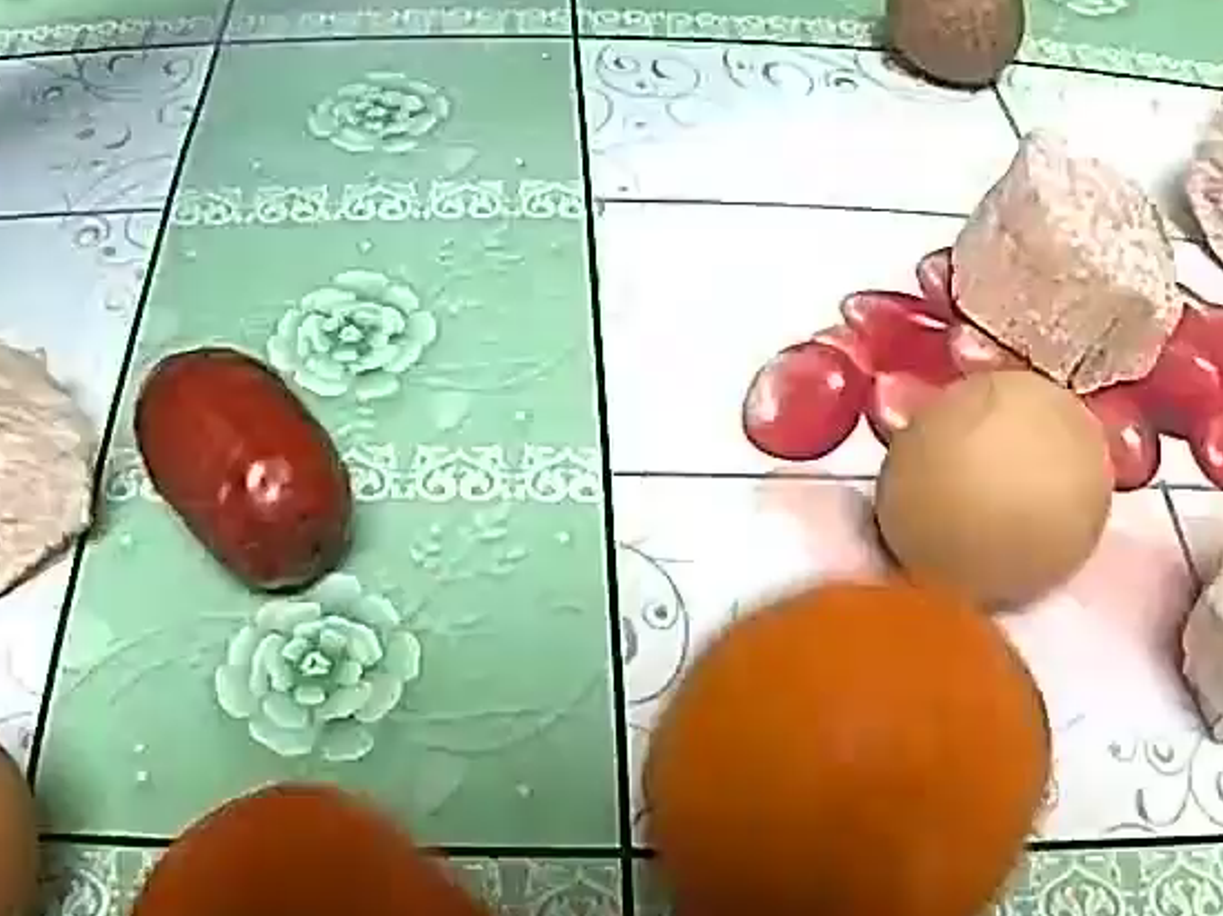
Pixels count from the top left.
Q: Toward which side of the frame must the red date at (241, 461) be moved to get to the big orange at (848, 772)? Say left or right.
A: right
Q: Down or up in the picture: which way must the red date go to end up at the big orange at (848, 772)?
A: down
